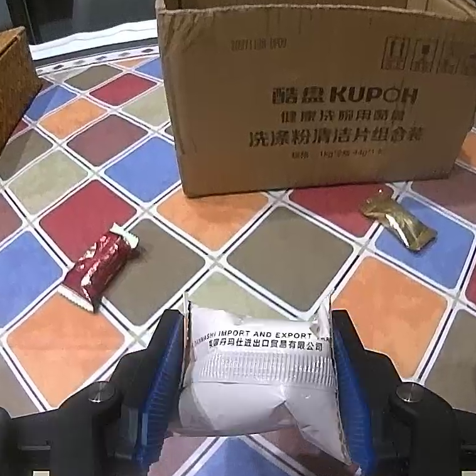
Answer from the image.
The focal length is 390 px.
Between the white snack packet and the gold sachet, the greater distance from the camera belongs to the gold sachet.
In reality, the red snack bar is 3 cm wide.
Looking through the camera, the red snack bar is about 24 cm away.
